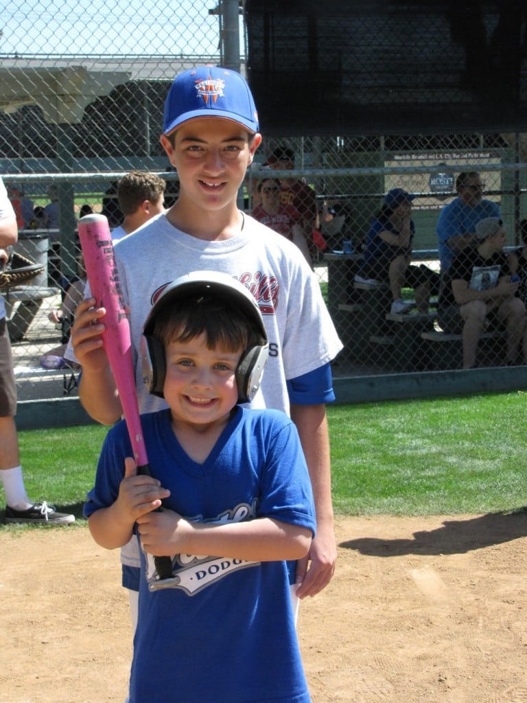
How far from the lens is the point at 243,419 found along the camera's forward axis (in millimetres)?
1909

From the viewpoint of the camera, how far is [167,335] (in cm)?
186

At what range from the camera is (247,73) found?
7777 millimetres

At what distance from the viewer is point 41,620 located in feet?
12.7

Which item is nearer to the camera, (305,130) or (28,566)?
(28,566)

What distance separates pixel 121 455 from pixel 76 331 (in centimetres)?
27

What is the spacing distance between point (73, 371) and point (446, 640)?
4968 millimetres

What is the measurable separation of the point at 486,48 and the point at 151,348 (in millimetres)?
7495

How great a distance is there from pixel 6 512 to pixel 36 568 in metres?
0.80

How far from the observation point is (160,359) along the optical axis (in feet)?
6.05

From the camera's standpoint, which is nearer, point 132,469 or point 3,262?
point 132,469

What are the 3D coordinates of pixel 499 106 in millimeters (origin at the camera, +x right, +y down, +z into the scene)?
(2144, -2225, 8492)

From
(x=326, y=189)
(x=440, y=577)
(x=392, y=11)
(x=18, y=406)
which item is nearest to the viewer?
(x=440, y=577)

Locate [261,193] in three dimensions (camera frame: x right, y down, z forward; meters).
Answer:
(-0.02, -1.42, 8.41)

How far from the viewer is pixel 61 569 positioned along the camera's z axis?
14.5 feet

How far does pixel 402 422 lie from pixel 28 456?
2.74m

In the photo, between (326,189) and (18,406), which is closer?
(18,406)

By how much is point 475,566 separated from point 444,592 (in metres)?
0.37

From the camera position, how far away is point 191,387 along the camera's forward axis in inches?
71.9

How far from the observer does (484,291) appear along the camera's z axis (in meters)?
8.21

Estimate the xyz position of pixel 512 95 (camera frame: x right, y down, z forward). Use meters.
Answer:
(2.28, -2.33, 8.52)

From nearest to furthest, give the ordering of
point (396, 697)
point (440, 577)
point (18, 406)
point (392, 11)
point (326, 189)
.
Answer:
point (396, 697)
point (440, 577)
point (18, 406)
point (392, 11)
point (326, 189)

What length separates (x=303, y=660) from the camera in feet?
11.2
